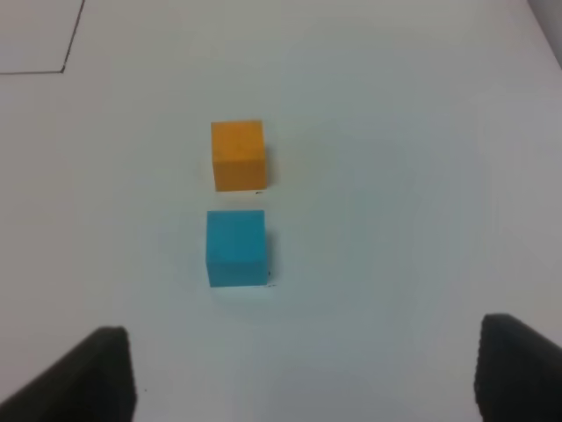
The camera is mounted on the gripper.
The camera sees point column 157, row 94 at a depth of 51.4cm.
Ranking point column 500, row 352 and point column 148, row 281 by depth, the farther comes out as point column 148, row 281.
The distance between the lens and point column 95, row 173 is 45.2cm.
